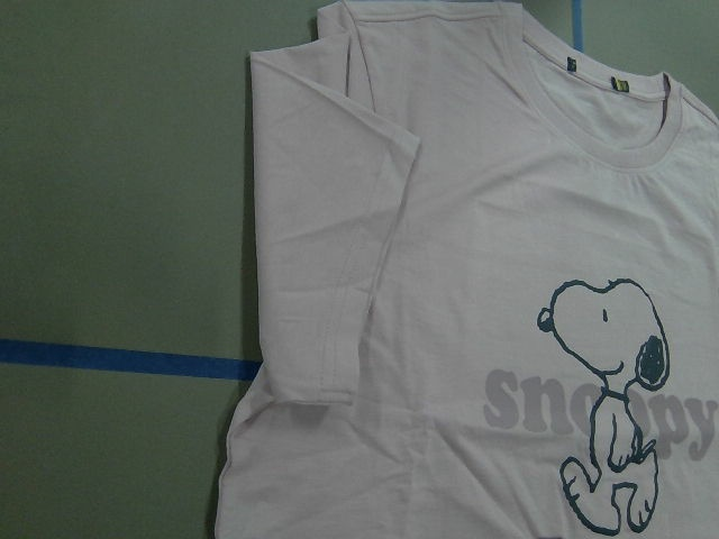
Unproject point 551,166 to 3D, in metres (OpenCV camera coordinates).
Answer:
(0.139, -0.077, 0.381)

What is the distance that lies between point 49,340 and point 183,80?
15.1 centimetres

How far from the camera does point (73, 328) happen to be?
240 mm

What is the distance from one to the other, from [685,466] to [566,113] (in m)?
0.273

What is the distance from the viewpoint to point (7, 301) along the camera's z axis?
0.760 feet

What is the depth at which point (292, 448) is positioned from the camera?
0.875 feet

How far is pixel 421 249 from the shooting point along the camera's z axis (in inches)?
12.70

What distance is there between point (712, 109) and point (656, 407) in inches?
11.57

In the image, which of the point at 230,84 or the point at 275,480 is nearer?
the point at 275,480

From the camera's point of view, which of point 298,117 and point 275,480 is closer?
point 275,480

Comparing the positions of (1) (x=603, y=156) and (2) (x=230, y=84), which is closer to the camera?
(2) (x=230, y=84)

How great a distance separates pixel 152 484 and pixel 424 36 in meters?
0.318

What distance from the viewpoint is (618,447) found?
35.0 cm

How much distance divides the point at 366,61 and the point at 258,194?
0.395 ft

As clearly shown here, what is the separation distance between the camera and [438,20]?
367mm

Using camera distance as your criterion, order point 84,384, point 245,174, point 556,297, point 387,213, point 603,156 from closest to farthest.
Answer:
point 84,384, point 245,174, point 387,213, point 556,297, point 603,156

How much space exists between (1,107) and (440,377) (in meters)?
0.267

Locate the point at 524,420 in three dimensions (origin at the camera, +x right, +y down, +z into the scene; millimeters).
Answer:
(102, 92, 326)

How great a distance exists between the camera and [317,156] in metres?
0.307

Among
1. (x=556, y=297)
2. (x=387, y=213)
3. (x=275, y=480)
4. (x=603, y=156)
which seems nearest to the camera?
(x=275, y=480)

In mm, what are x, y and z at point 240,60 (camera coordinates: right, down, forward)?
(-68, -122, 301)

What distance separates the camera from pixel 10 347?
22.9cm

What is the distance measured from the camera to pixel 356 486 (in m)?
0.276
